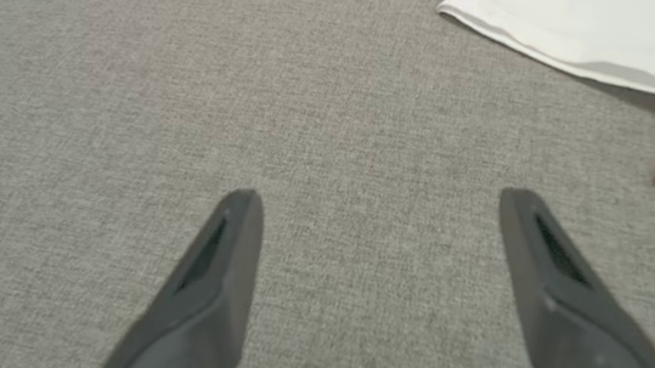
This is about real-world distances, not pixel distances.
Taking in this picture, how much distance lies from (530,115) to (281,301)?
10.5 centimetres

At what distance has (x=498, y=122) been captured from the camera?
0.664 feet

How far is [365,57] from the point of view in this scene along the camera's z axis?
0.229 metres

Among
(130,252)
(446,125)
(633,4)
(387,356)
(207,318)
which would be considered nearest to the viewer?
(207,318)

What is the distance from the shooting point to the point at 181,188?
0.193 meters

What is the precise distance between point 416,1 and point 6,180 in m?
0.168

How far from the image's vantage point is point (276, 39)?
0.240 meters

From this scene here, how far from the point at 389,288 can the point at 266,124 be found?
74 mm

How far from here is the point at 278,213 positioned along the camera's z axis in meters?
0.185

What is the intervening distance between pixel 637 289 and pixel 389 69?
0.372 feet

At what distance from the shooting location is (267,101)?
21.5cm

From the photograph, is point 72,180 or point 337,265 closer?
point 337,265

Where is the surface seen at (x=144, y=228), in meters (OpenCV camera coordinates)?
(-0.053, 0.013, 0.185)

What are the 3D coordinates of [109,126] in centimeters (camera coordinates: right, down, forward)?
(-7.3, -2.0, 21.2)

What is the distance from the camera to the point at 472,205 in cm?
18.1

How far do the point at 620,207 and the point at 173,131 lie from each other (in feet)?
0.480

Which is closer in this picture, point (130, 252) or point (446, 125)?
point (130, 252)

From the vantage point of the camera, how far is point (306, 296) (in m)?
0.167

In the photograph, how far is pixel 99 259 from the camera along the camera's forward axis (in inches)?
7.08

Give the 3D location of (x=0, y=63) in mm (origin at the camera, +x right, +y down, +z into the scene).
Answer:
(-126, -47, 242)

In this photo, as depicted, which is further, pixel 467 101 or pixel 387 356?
pixel 467 101

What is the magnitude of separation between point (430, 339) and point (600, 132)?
0.096m

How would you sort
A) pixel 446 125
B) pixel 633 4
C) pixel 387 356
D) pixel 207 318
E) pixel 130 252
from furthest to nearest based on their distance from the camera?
pixel 633 4 > pixel 446 125 > pixel 130 252 > pixel 387 356 > pixel 207 318
